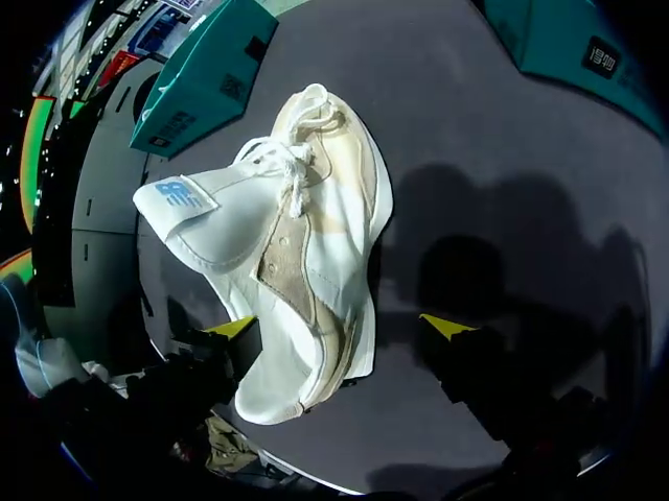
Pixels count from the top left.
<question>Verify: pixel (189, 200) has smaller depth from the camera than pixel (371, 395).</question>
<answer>Yes</answer>
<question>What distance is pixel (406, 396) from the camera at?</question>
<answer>17.1 cm</answer>
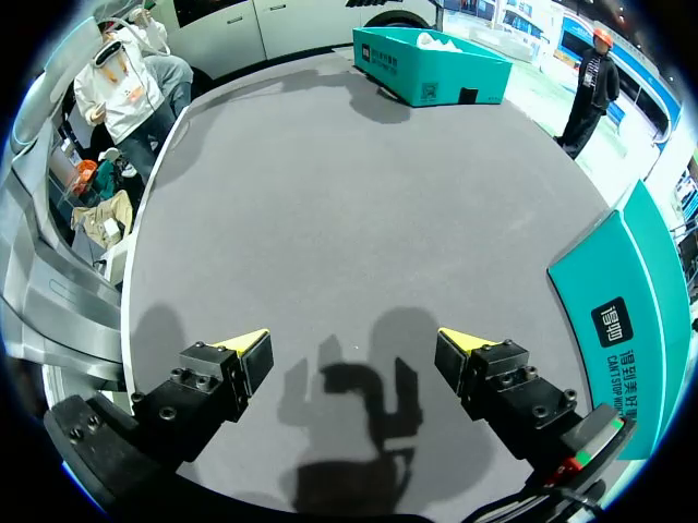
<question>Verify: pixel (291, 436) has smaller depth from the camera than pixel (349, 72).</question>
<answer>Yes</answer>
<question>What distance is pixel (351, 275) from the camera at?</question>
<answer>24.8 cm</answer>
